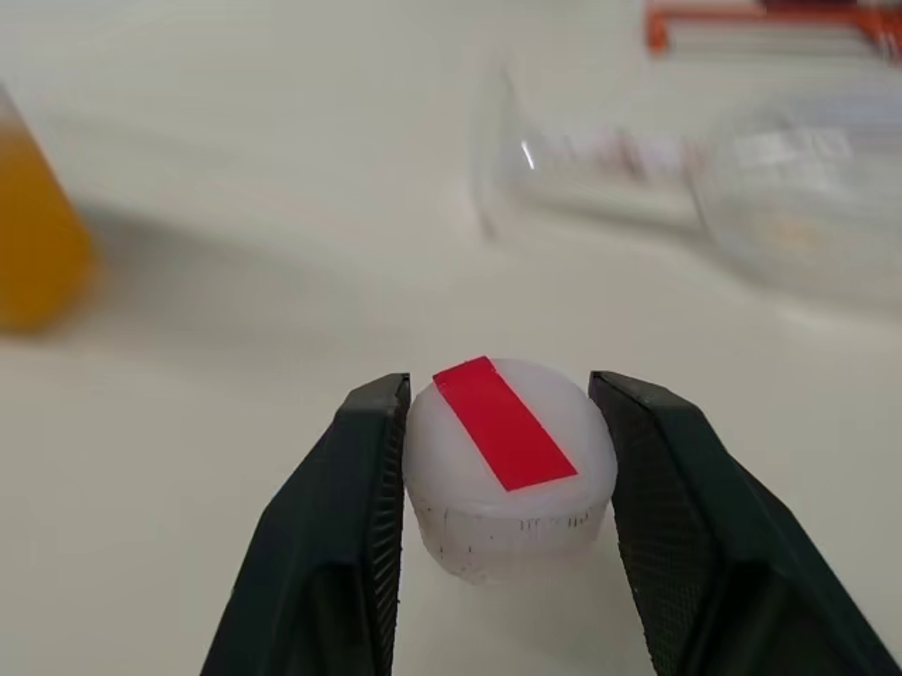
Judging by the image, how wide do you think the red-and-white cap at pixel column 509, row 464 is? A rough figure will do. 32 millimeters
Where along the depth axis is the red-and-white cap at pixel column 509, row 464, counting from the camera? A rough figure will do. 77 millimeters
